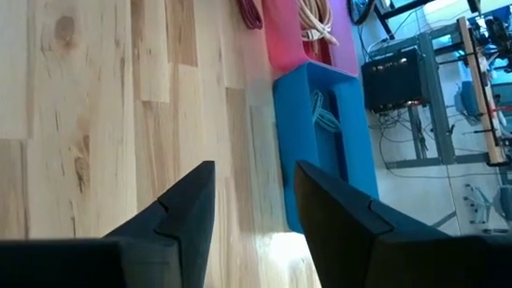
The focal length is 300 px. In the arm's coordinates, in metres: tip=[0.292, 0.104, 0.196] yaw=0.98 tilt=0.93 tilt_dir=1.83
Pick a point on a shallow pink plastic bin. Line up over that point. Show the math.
Shallow pink plastic bin: at (291, 52)
Where the gripper would land: (81, 191)
Gap right in the picture ≈ 0.257 m
Gap up in the picture ≈ 0.210 m
Picture right, in the arm's axes = (cos(yaw), sin(yaw)) = (cos(0.98), sin(0.98)) = (0.557, 0.830)
Picture up, in the arm's axes = (-sin(yaw), cos(yaw)) = (-0.830, 0.557)
Move = gap right × picture right + gap up × picture up = 0.257 × (0.557, 0.830) + 0.210 × (-0.830, 0.557) = (-0.031, 0.330) m
New position = tip + move = (0.292, 0.104) + (-0.031, 0.330) = (0.261, 0.434) m
Length of the move = √((-0.031)² + 0.330²) = 0.331 m
Already lined up (within 0.02 m)? 0.331 ≥ 0.02, so no
